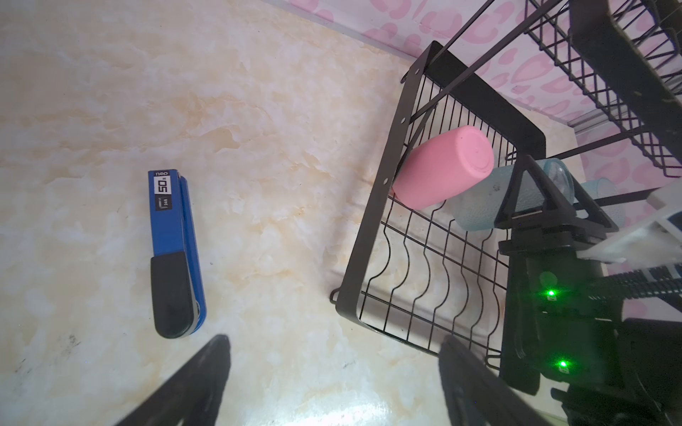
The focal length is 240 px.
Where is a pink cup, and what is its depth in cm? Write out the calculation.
Pixel: (451, 162)
Edge pixels: (429, 139), (455, 195)
Apparent size = sqrt((455 - 429)^2 + (195 - 139)^2) = 62 px
True size ≈ 7.0 cm
Depth = focal length * true size / apparent size = 240 * 7.0 / 62 = 27.1 cm
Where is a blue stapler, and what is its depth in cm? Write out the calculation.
Pixel: (178, 302)
Edge pixels: (163, 170), (182, 336)
Apparent size = sqrt((182 - 163)^2 + (336 - 170)^2) = 167 px
True size ≈ 14.3 cm
Depth = focal length * true size / apparent size = 240 * 14.3 / 167 = 20.6 cm
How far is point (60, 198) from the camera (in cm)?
22.4
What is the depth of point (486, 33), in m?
0.440
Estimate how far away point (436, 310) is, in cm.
35.1
